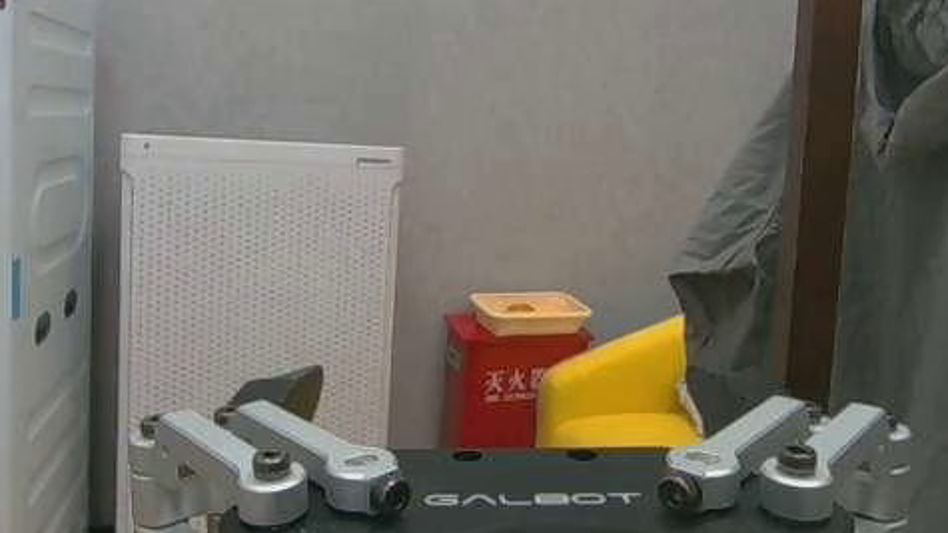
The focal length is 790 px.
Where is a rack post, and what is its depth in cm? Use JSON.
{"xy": [807, 244], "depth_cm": 60.4}
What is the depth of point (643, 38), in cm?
223.1
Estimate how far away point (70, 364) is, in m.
1.585
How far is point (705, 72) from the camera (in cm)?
230.0
